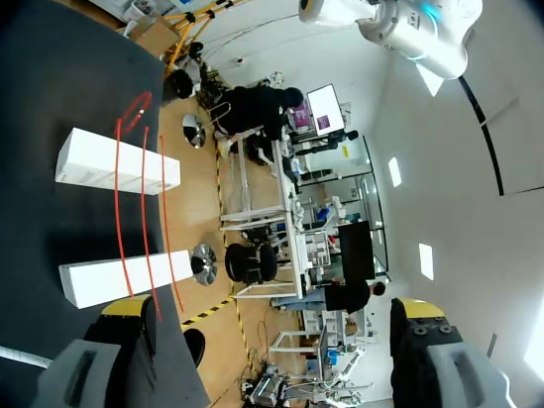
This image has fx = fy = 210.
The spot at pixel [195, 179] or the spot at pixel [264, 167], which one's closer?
The spot at pixel [195, 179]
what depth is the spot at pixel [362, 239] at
6.5 feet
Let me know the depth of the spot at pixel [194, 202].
5.9 feet
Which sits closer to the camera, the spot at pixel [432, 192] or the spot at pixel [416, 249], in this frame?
The spot at pixel [432, 192]
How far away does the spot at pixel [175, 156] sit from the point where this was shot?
5.4 feet
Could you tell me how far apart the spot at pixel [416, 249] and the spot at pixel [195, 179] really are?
12.9 feet
